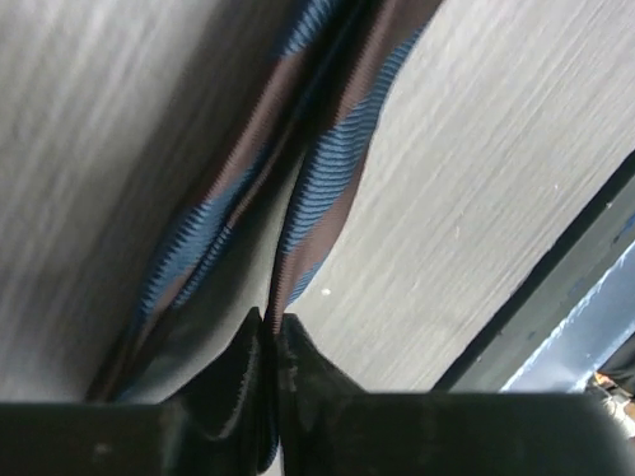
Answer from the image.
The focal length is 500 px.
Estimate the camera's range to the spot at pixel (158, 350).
Roughly 5.2 in.
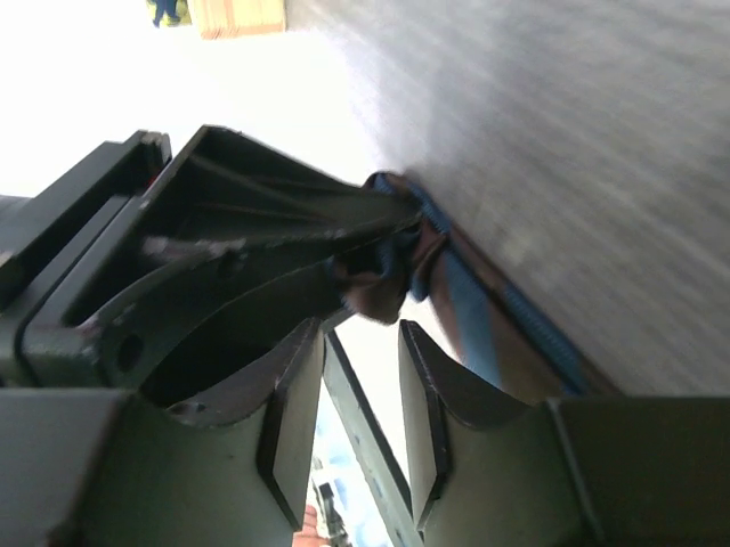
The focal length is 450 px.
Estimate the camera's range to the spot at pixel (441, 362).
Roughly 4.0 in.
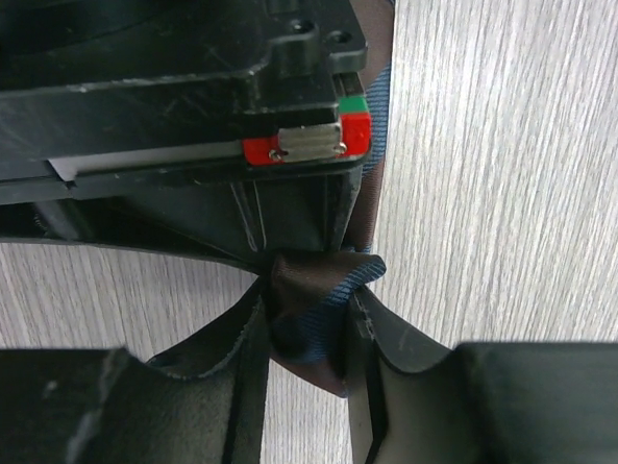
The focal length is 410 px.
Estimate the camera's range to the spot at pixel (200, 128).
Roughly 2.5 in.
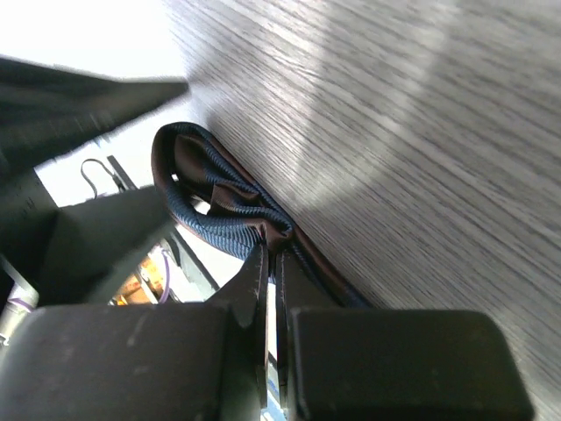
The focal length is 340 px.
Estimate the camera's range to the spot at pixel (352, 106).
Roughly 3.2 in.
